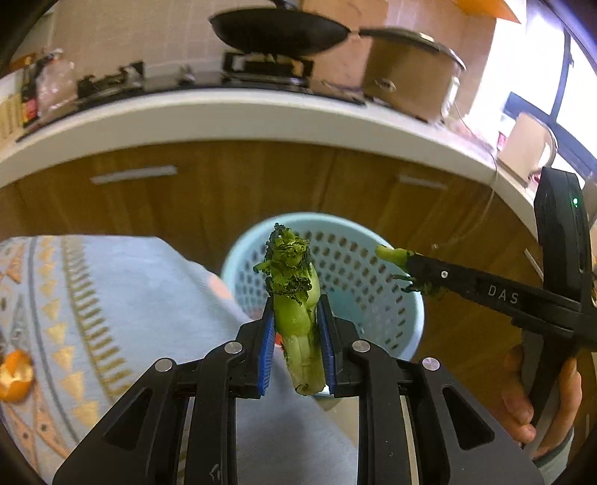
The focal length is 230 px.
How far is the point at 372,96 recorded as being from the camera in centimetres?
47.0

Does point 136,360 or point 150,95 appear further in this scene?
point 150,95

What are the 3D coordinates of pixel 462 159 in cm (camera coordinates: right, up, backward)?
(32.9, 17.6, -34.6)

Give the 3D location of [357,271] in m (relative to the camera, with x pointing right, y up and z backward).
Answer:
(0.107, -0.044, -0.401)

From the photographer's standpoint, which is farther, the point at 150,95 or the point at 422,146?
the point at 422,146

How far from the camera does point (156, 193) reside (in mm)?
289

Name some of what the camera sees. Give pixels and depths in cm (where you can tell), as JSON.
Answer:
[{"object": "orange peel", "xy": [15, 377]}, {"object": "light blue patterned cloth", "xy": [112, 299], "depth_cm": 14.8}]

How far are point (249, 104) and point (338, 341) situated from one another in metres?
0.257

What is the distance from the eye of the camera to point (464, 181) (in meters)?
0.413

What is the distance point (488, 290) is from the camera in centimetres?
8.9

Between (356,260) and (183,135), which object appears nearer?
(183,135)

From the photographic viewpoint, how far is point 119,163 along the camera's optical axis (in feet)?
0.755

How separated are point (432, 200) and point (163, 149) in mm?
519

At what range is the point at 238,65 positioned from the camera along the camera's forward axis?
1.318 feet

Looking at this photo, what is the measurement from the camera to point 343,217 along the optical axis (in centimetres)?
42.6

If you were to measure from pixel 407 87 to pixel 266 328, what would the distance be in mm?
585

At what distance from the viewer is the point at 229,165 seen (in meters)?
0.294

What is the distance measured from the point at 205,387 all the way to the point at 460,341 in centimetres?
76.1
